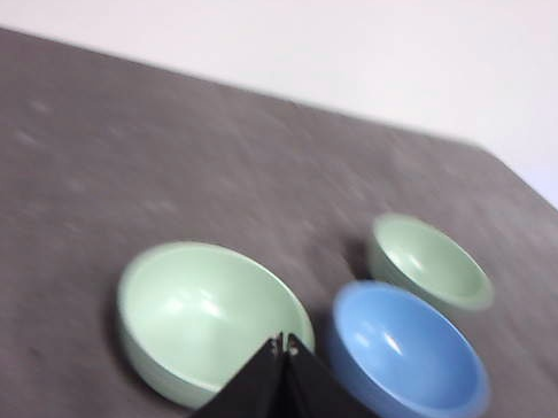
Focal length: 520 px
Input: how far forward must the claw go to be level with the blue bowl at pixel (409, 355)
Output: Counting only the direction the gripper points, the blue bowl at pixel (409, 355) is ahead of the jaw tips by 30.4 centimeters.
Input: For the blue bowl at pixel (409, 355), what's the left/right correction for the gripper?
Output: Measured sideways from the fingers, the position of the blue bowl at pixel (409, 355) is 11.7 centimeters right.
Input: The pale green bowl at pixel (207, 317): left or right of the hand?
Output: Relative to the end effector, the pale green bowl at pixel (207, 317) falls on the left.
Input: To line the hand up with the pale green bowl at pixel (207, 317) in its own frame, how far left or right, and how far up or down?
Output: In the end effector's frame, pointing the fingers straight at the pale green bowl at pixel (207, 317) calls for a shift of 6.1 centimeters left and 13.0 centimeters down.
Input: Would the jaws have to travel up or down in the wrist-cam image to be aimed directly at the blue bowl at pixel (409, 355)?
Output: In the wrist camera image, pointing straight at the blue bowl at pixel (409, 355) requires the gripper to move down.
